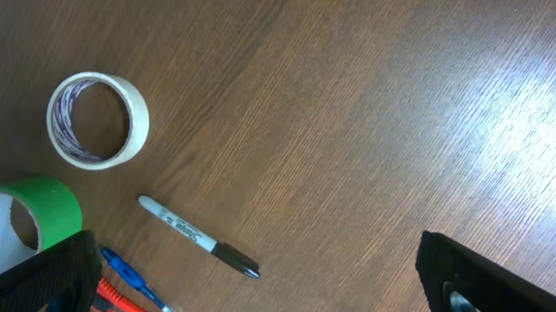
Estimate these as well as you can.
- Compute the distance along the gripper's forward axis from the finger tips to the blue pen at 118,264. In inches, please. Answer in JSON.
- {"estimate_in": 6.7}
- Operator check: the blue pen at 118,264 left or right of TCP? Answer in JSON.
- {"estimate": "left"}
- What vertical offset, in the gripper frame, lies between the blue pen at 118,264 and the gripper's approach axis in inches? Answer in JSON. Use signs: + is up.
- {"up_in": -7.6}
